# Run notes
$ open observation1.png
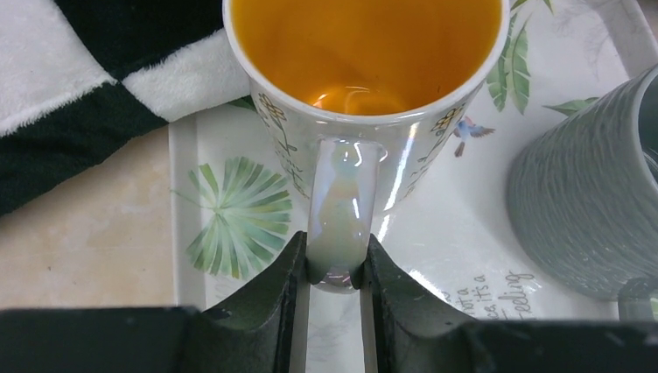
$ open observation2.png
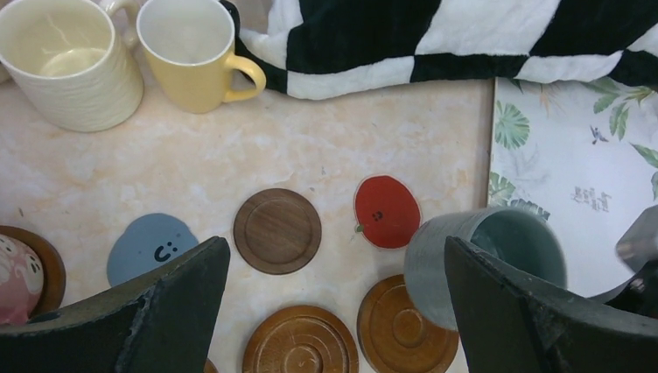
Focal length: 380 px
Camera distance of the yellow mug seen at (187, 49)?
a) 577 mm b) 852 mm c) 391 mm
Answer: c
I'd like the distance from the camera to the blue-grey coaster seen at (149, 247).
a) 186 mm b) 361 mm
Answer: b
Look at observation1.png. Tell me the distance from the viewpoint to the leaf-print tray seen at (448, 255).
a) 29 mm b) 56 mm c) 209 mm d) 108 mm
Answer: c
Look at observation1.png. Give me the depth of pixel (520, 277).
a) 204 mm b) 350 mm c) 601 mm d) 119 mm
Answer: a
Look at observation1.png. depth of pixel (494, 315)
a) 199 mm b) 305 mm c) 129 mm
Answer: a
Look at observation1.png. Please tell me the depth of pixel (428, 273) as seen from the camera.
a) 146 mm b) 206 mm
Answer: b
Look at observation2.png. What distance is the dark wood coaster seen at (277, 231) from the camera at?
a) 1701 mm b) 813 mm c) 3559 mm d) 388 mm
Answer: d
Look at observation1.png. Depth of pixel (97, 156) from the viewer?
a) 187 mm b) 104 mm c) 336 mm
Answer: a
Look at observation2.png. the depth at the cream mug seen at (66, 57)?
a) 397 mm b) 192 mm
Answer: a
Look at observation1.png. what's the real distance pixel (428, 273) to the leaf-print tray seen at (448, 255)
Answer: 16 mm
